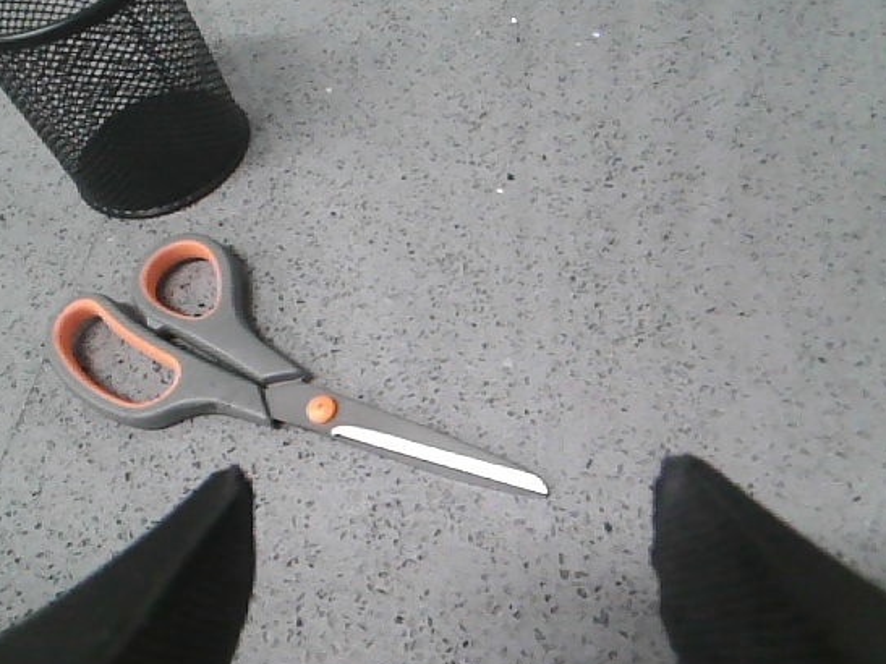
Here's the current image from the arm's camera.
**Question:** Tell me the sideways offset of the scissors at (230, 374) relative to the end effector. (Unit: centimetres) Format: JSON Count right as positive.
**Answer:** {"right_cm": -8.0}

**Question:** How far forward, along the gripper's axis, is the scissors at (230, 374) from the tips of the jaws? (Unit: centimetres) Format: JSON
**Answer:** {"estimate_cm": 15.8}

